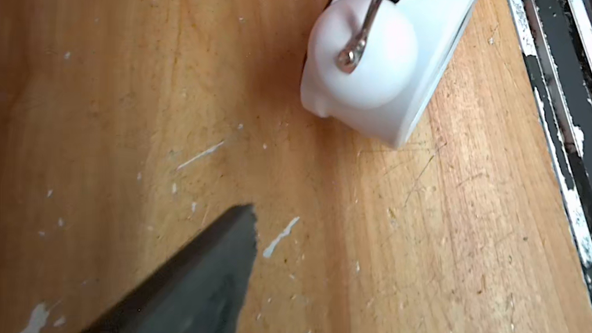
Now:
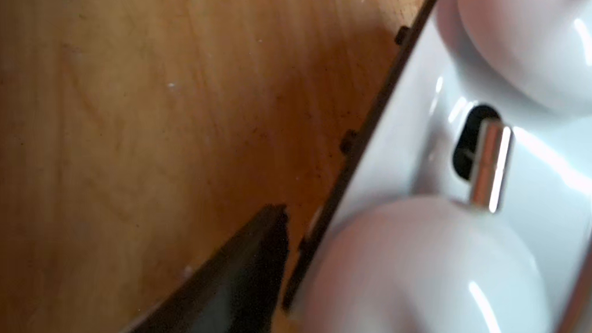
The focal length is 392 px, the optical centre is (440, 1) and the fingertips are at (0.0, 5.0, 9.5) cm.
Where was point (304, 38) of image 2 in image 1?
out of view
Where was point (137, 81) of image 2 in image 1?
[222, 14]
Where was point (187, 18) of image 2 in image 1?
out of view
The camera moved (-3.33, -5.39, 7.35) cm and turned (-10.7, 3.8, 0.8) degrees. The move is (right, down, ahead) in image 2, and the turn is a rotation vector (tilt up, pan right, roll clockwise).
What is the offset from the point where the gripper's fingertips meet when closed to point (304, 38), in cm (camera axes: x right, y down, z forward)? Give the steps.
Match in image 1: out of view, so can't triangulate
Depth ≈ 14.6 cm
Right of the camera = (x - centre x) * depth / focal length = (304 - 440) * 14.6 / 392 = -5.1 cm
Down from the camera = (y - centre y) * depth / focal length = (38 - 1) * 14.6 / 392 = 1.4 cm
From the fingertips = (right, down, depth) - fingertips = (-5.1, 1.4, 14.6) - (0.0, 5.0, 9.5) = (-5.1, -3.6, 5.1) cm
Would the fingertips close on that exact spot? no
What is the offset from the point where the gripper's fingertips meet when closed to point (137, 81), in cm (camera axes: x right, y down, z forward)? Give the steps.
Match in image 1: (222, 14)
Lens distortion: small
Corrected for the turn = (222, 14) rotated by (10.7, -3.8, -0.8) degrees = (184, -57)
Shift in y = -57 - 81 = -138 px
Pixels from centre = -57 - 1 = -58 px
Depth = (focal length * move down - pixels from centre * move ahead) / shift = (392 * (-5.39) - (-58) * 7.35) / (-138) = (-2112.88 - (-426.3)) / (-138) = -1686.58 / (-138) = 12.2 cm
Right of the camera ≈ -9.5 cm
Down from the camera ≈ 2.3 cm
From the fingertips = (right, down, depth) - fingertips = (-9.5, 2.3, 12.2) - (0.0, 5.0, 9.5) = (-9.5, -2.7, 2.7) cm
Would the fingertips close on that exact spot? no
